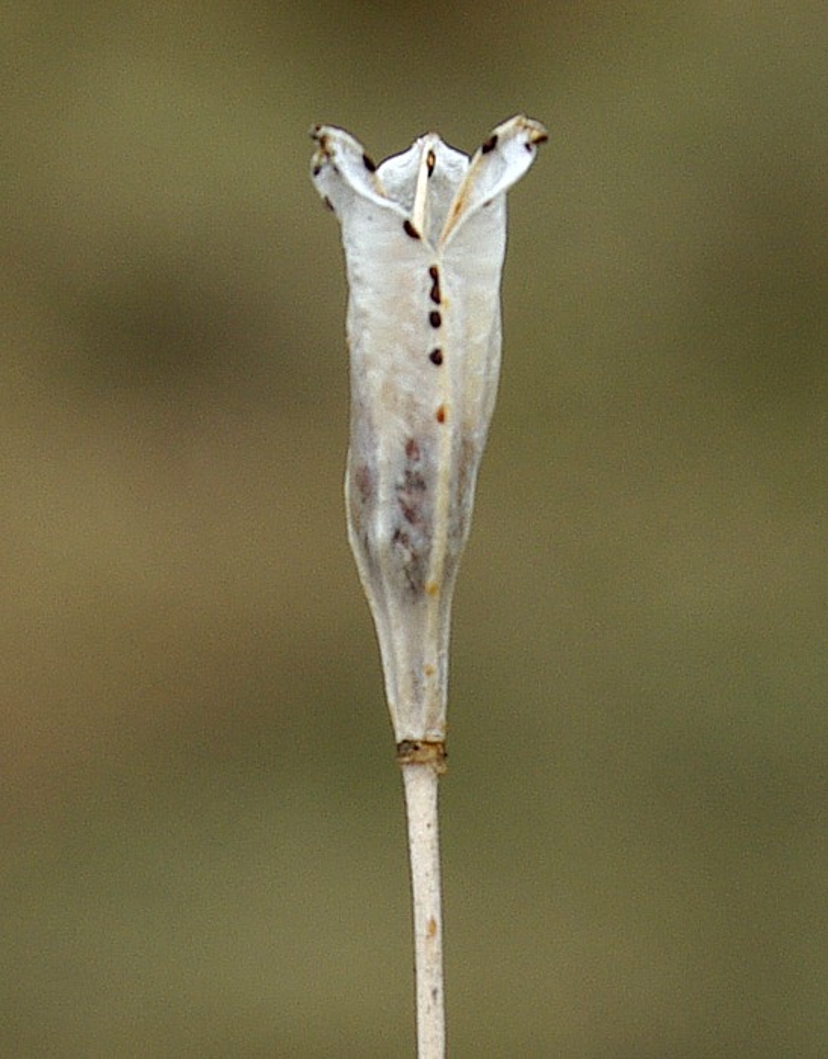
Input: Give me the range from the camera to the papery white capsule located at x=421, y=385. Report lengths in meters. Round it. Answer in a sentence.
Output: That's 0.10 m.
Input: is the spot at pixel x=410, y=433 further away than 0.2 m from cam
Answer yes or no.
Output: no
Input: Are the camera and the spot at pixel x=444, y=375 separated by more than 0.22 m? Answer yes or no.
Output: no
